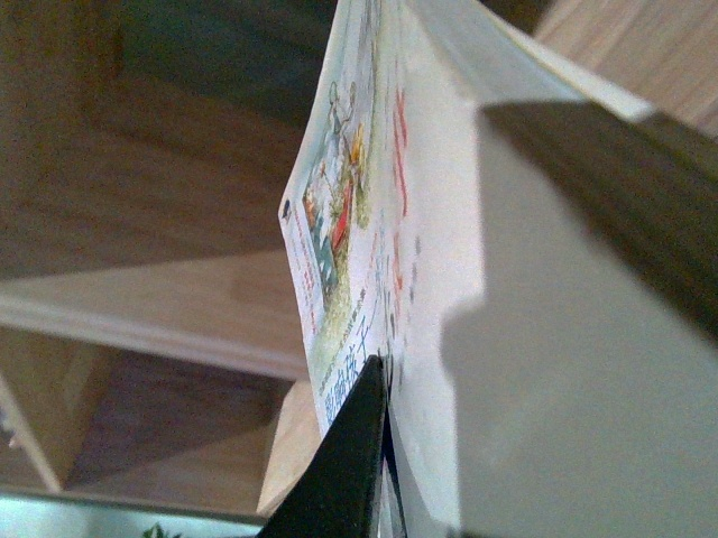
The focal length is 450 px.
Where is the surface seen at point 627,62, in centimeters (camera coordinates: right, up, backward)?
(13.7, 10.8, -22.5)

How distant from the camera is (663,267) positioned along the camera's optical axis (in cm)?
7.6

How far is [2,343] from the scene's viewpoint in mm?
383

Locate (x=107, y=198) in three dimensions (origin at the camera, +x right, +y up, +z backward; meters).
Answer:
(-0.208, 0.062, -0.366)

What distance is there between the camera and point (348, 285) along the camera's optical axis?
0.13 m

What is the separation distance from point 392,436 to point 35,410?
59.1cm

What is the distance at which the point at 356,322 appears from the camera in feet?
0.40

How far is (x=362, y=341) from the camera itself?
0.380 ft

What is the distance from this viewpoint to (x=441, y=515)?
0.07 meters

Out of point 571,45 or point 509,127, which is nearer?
point 509,127

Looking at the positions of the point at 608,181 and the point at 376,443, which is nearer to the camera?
the point at 376,443

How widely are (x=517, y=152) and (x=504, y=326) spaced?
3.6 centimetres

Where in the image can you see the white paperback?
[450,258]

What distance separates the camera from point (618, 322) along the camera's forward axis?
0.07 metres

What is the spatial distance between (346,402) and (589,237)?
0.172 ft

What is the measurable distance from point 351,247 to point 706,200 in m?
0.09

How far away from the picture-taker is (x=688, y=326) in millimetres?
65
